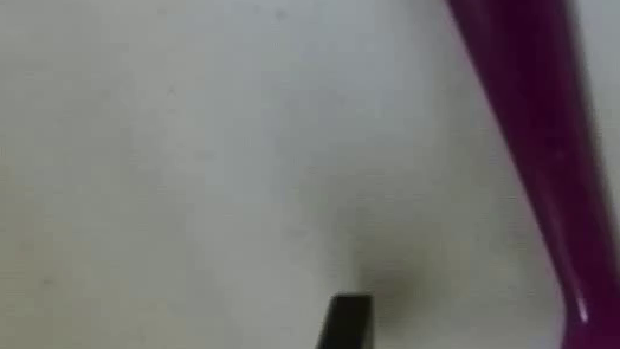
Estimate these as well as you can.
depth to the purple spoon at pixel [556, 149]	151 millimetres.
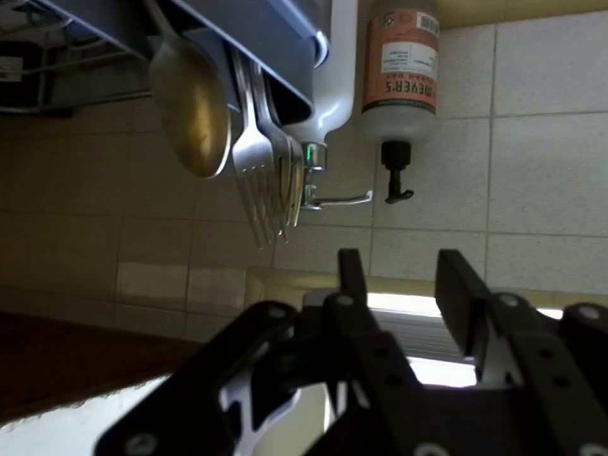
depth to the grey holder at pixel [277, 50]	217 millimetres.
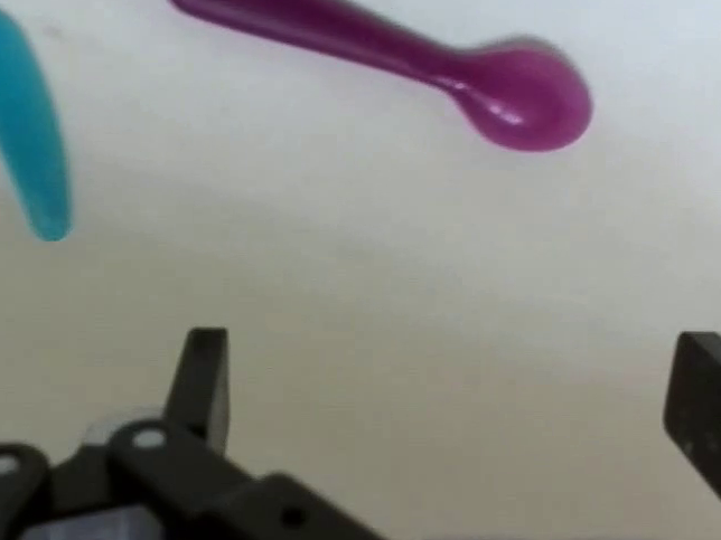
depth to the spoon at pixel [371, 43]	275 millimetres.
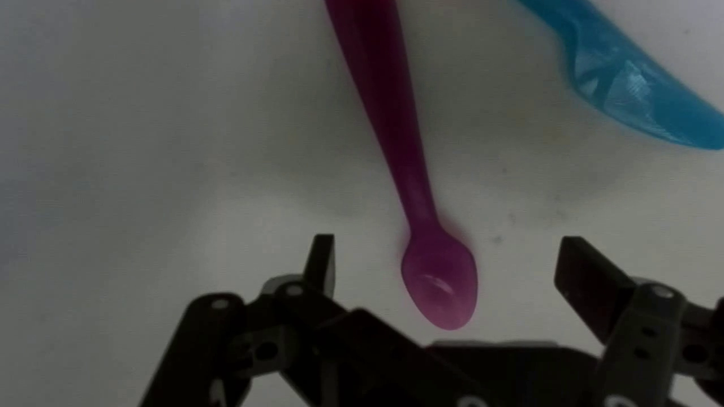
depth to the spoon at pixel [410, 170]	169 millimetres.
